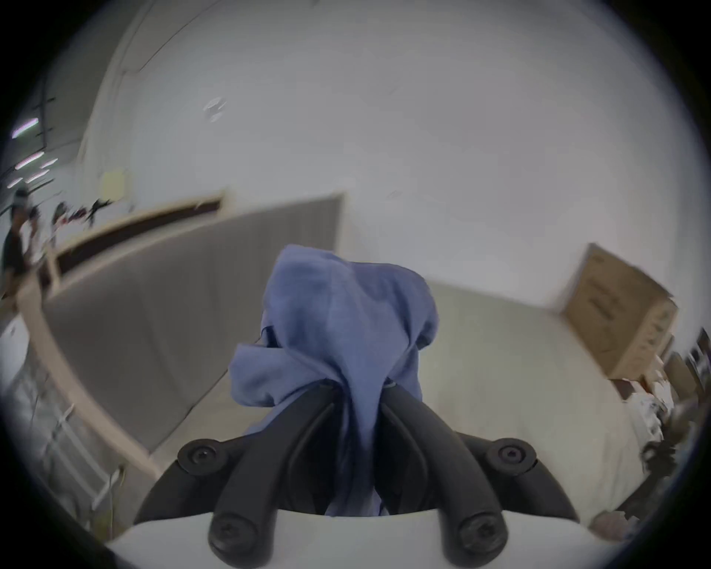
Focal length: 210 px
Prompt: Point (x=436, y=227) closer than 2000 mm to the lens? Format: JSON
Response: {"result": true}

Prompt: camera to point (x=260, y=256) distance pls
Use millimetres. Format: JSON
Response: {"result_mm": 538}

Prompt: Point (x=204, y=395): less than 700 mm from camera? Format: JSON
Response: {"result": true}

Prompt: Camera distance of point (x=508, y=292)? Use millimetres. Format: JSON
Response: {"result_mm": 995}

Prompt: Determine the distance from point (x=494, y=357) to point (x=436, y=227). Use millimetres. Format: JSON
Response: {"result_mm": 672}

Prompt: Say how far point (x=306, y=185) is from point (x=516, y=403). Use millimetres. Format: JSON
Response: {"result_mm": 1329}

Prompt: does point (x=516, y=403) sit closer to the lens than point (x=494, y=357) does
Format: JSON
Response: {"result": true}

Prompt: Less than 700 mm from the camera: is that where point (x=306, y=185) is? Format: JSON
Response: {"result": false}

